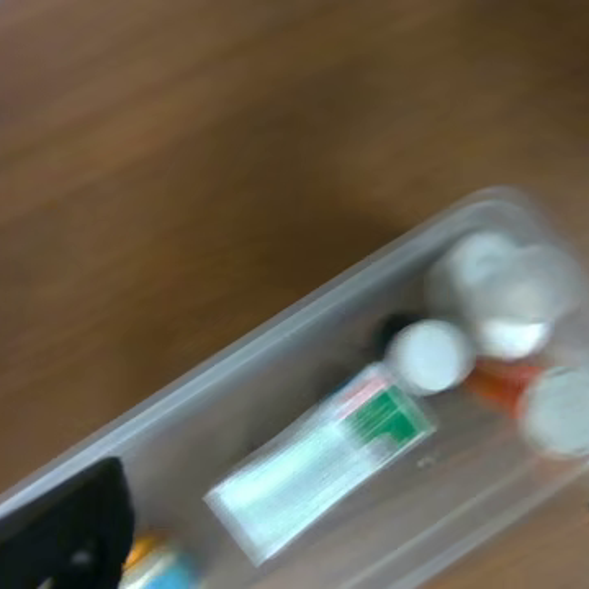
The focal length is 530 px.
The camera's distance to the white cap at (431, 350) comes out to twenty-two centimetres.
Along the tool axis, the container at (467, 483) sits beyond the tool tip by eighteen centimetres.
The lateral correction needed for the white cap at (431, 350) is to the right.
